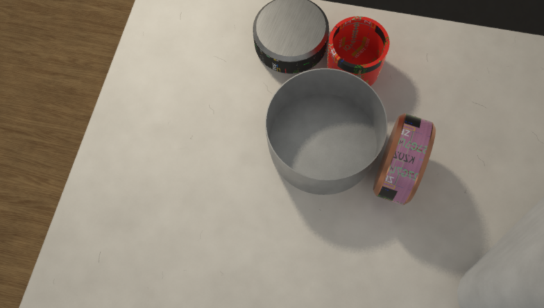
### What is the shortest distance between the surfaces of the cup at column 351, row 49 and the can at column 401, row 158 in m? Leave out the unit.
0.06

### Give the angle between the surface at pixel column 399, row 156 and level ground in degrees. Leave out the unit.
21

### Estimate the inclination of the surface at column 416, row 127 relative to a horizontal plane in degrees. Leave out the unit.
25

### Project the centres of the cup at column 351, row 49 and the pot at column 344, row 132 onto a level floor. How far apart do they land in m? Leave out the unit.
0.10

